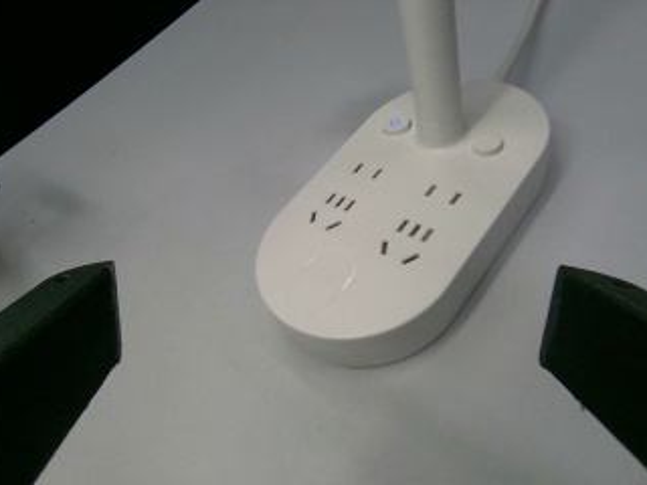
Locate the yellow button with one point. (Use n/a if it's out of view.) n/a
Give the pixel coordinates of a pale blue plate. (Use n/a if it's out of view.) n/a
So how far away from us is point <443, 164> in this picture? Answer in a sentence. Its depth is about 0.223 meters.
How much distance separates the camera from point <502, 413>? Answer in a sentence. It's about 0.174 meters away.
